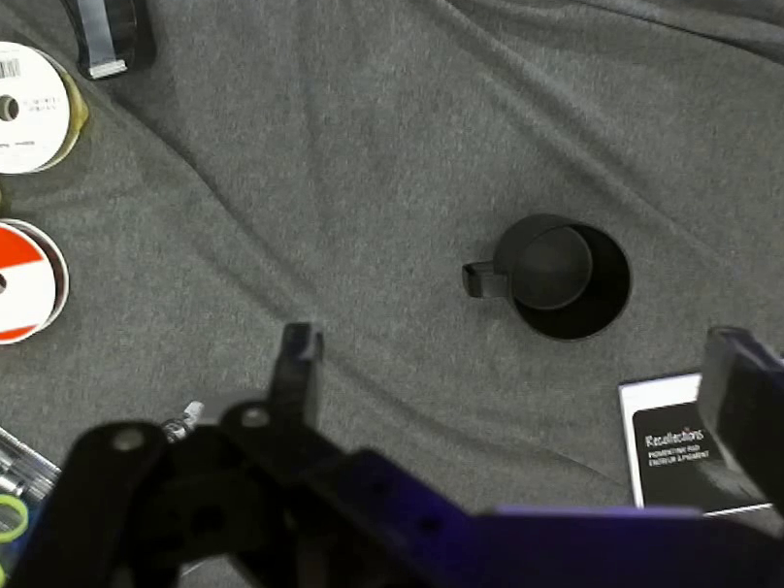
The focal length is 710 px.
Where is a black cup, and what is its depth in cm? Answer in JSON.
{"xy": [559, 269], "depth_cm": 56.7}
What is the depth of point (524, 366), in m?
0.600
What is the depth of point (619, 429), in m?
0.608
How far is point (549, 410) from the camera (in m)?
0.607
